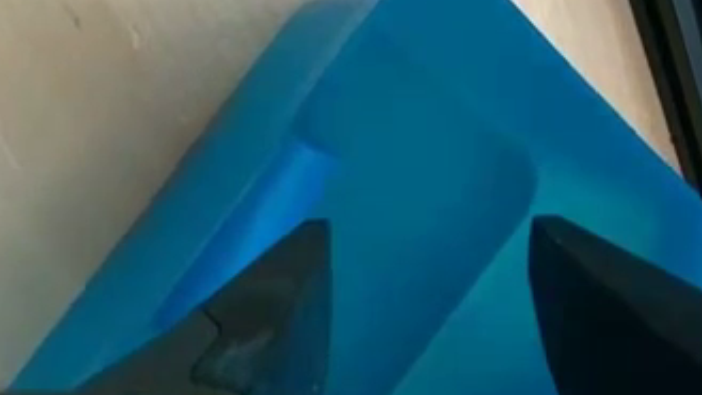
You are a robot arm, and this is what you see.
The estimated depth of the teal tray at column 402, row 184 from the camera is 9 inches.
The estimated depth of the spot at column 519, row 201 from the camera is 9 inches.
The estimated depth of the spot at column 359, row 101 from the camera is 8 inches.
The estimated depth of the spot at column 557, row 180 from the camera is 9 inches.
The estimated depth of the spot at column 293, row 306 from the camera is 3 inches.
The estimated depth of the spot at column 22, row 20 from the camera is 7 inches.
